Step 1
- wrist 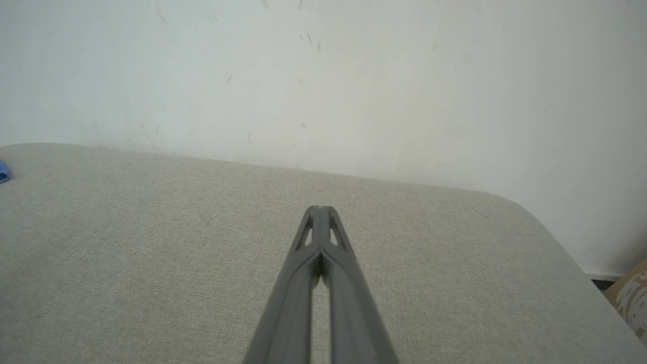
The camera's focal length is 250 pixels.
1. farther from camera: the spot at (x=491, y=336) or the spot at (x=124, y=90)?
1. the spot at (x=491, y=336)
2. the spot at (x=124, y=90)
2
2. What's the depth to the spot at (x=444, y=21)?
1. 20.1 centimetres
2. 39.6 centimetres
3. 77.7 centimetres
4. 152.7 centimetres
2
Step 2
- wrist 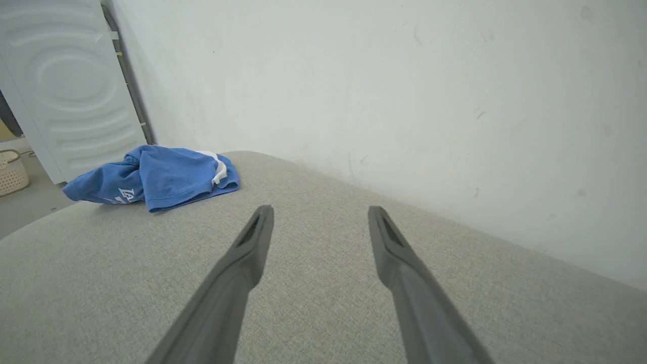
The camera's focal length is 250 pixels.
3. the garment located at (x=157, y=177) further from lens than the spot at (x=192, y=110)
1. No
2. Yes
1
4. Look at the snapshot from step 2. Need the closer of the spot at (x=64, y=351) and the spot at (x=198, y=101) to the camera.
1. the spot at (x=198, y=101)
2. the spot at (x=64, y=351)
2
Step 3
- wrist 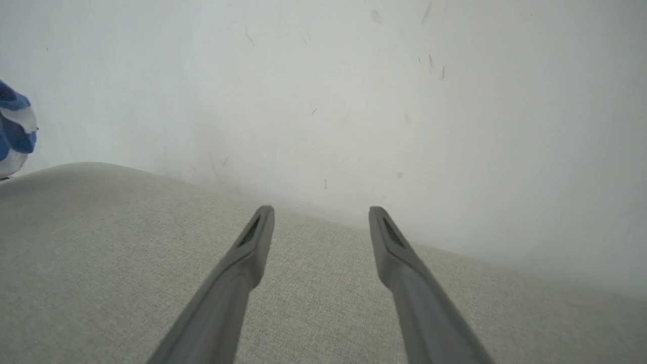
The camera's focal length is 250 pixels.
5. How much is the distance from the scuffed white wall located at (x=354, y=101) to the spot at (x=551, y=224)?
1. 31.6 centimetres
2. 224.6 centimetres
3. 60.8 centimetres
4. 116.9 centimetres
1
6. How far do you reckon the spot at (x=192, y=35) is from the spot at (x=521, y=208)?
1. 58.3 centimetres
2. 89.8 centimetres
1
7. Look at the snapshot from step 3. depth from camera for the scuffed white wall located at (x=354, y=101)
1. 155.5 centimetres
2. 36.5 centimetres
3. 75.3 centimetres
2
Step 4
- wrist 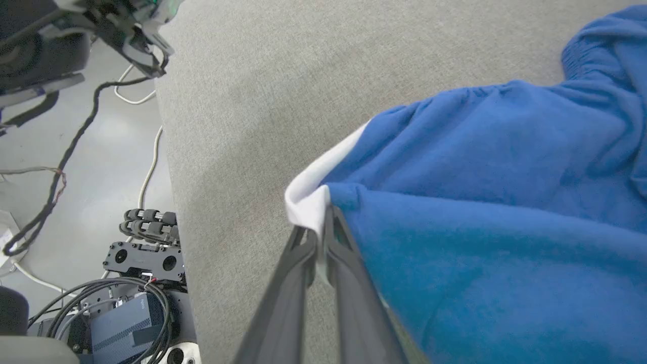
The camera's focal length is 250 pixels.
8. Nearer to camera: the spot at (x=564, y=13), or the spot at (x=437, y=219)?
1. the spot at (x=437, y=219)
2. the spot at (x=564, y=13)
1
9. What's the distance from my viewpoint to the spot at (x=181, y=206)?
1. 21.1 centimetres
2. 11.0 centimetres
1
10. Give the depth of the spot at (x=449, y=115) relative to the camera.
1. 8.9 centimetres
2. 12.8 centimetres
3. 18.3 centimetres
2
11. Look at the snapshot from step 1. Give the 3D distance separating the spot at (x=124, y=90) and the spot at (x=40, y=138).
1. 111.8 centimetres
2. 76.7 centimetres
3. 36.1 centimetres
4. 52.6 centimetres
3
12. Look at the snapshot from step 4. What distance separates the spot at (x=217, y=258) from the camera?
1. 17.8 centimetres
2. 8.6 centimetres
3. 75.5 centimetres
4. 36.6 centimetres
1
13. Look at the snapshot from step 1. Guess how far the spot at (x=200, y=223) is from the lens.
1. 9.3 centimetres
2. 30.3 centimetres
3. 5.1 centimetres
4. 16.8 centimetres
2
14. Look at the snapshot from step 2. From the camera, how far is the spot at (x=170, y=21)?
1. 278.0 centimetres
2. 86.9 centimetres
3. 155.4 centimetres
2
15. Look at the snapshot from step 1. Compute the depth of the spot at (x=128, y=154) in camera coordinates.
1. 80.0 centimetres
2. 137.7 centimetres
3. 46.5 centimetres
3
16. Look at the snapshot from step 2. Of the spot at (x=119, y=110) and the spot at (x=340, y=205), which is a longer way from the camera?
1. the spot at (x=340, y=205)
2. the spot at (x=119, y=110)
2
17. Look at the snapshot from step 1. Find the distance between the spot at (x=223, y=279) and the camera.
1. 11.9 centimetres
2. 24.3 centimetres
2
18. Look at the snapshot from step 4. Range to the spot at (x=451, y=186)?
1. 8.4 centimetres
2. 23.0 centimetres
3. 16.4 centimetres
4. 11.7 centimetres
4
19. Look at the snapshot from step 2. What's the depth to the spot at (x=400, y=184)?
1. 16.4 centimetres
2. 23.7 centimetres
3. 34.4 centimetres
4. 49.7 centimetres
4
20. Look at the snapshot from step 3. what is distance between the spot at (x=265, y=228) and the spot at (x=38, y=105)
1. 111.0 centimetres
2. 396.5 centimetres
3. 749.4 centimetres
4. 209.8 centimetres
1
